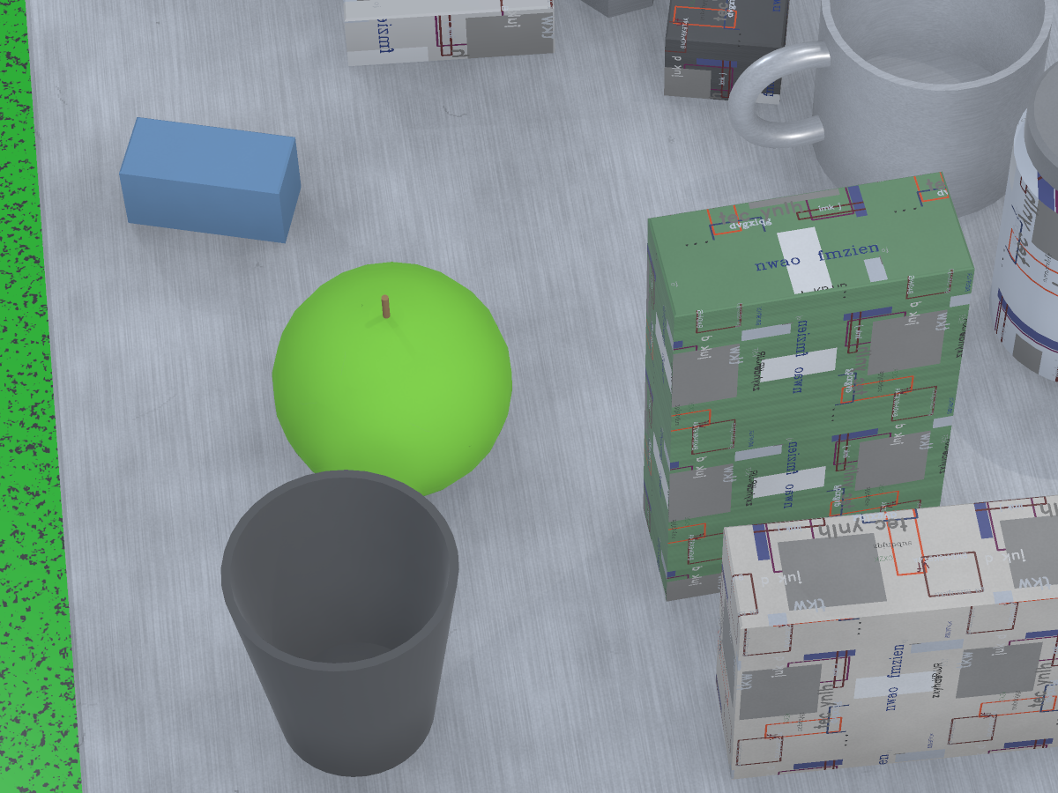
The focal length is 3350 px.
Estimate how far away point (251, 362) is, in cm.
122.8
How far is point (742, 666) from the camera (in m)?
1.063
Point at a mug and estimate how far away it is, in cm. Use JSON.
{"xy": [905, 114], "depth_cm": 121.3}
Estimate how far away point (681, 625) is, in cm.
115.9
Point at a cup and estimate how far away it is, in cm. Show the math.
Location: (345, 604)
Edge pixels: (225, 601), (446, 639)
Apparent size = √((446 - 225)² + (639 - 601)²) = 224 px
Real size ≈ 7.2 cm
Depth = focal length × real size / apparent size = 3350 × 7.2 / 224 = 107.7 cm
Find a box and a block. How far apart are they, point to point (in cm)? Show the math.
Box: pixel (798, 363), depth ≈ 106.1 cm
Block: pixel (211, 180), depth ≈ 123.7 cm
Difference across the image ≈ 21.4 cm
Depth difference = 123.7 - 106.1 = 17.6 cm
Total distance = √(difference across the image² + depth difference²) = √(21.4² + 17.6²) = 27.7 cm
